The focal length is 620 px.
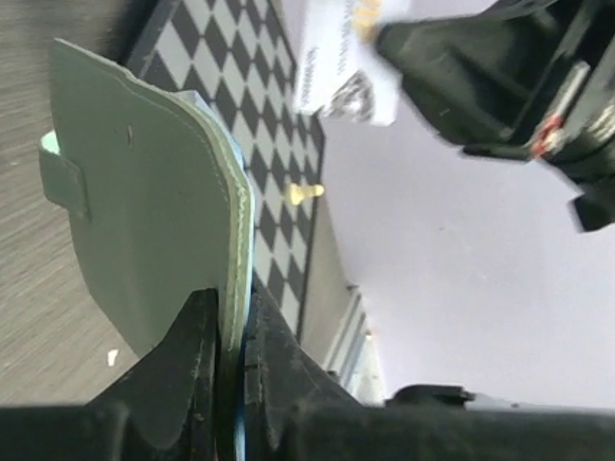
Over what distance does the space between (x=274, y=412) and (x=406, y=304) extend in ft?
2.71

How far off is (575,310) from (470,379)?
17.0cm

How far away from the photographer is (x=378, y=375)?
0.93 metres

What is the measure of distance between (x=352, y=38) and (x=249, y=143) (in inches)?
9.93

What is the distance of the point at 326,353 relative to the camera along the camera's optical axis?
715 mm

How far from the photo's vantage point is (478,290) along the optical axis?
85.8cm

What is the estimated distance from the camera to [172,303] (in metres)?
0.17

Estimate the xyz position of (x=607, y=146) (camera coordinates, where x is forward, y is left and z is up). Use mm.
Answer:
(339, -153, 44)

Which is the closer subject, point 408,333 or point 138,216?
point 138,216

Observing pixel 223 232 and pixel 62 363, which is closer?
pixel 223 232

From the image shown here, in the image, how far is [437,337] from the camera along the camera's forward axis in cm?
89.6

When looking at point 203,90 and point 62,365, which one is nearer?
point 62,365

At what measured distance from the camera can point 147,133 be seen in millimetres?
160

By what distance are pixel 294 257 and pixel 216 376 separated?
488 mm

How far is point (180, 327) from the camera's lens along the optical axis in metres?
0.11

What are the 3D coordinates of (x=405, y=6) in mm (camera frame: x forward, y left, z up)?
(294, -44, 104)

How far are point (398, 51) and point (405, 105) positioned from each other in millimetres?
513

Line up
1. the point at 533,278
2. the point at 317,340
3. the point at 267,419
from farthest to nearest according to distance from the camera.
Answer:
the point at 533,278 > the point at 317,340 > the point at 267,419

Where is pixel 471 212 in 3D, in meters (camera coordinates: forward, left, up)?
(0.824, -0.207, 0.023)

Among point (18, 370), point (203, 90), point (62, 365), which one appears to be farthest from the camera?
point (203, 90)

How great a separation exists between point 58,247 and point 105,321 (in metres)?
0.05

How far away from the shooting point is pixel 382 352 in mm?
920

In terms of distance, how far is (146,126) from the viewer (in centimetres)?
15.9
